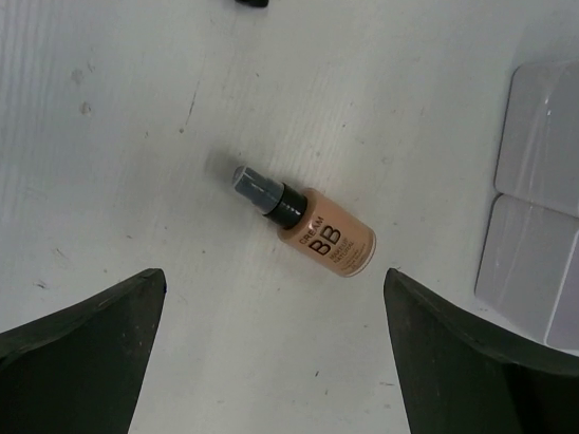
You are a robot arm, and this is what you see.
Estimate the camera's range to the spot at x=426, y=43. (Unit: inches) 10.4
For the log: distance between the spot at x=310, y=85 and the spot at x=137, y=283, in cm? 16.5
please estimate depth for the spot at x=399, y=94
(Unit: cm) 26.7
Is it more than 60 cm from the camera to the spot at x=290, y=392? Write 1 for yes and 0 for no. 0
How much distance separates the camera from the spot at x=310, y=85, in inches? 9.7
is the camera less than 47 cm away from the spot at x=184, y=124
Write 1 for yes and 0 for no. 1
